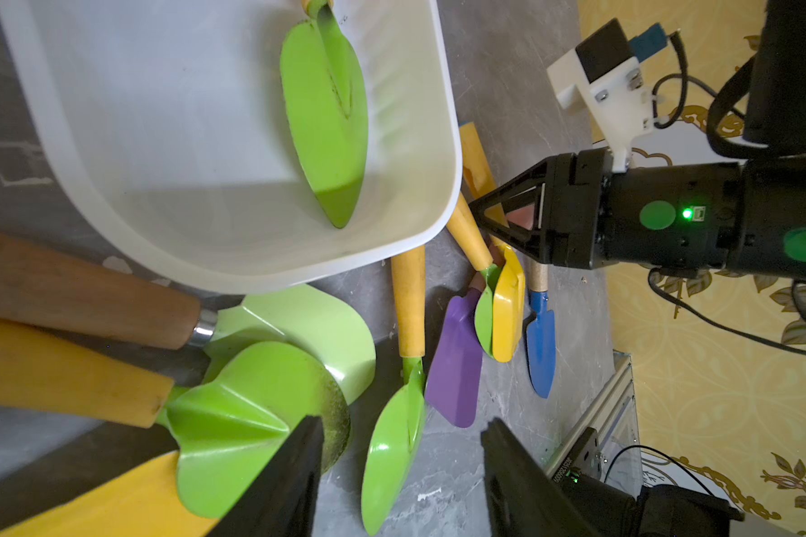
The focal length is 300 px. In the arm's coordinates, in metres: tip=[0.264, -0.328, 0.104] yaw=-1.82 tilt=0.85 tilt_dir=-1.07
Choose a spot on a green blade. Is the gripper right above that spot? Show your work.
Green blade: at (484, 309)
Spot straight below the gripper: (298, 377)
Offset right in the picture ≈ 0.157 m
Offset up in the picture ≈ 0.024 m
Picture right, in the arm's axes = (cos(yaw), sin(yaw)) = (cos(-1.82), sin(-1.82)) = (-0.247, -0.969)
Picture up, in the arm's axes = (-sin(yaw), cos(yaw)) = (0.969, -0.247)
Move = offset right × picture right + offset up × picture up = 0.157 × (-0.247, -0.969) + 0.024 × (0.969, -0.247) = (-0.016, -0.158) m
Target = tip + move = (0.264, -0.328) + (-0.016, -0.158) = (0.248, -0.486) m
Length of the move = √((-0.016)² + (-0.158)²) = 0.159 m
Lined up (within 0.02 m)? 0.159 ≥ 0.02, so no
